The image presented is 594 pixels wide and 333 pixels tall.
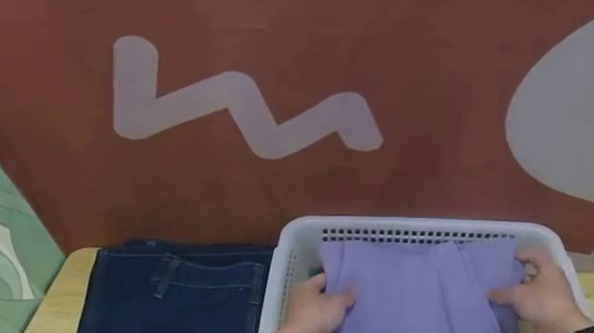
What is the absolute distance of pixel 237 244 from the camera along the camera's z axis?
2.505ft

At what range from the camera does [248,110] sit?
0.576m

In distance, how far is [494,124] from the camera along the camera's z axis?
54.9 cm

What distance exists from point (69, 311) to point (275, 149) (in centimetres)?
37.6

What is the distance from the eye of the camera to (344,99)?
543 millimetres

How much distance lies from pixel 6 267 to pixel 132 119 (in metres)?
0.263

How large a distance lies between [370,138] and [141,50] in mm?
243

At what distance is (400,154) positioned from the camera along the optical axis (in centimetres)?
58.5

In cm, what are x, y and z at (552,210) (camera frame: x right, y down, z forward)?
(30.6, 5.6, 61.1)

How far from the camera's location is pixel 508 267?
59.9cm

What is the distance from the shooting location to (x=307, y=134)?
0.579 meters

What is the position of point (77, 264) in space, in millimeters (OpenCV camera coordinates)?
(-307, 155, 760)

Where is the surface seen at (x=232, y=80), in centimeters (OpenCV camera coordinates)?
(-6.2, -9.1, 55.7)

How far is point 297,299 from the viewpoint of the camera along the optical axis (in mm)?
515

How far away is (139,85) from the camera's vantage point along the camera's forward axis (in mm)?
586
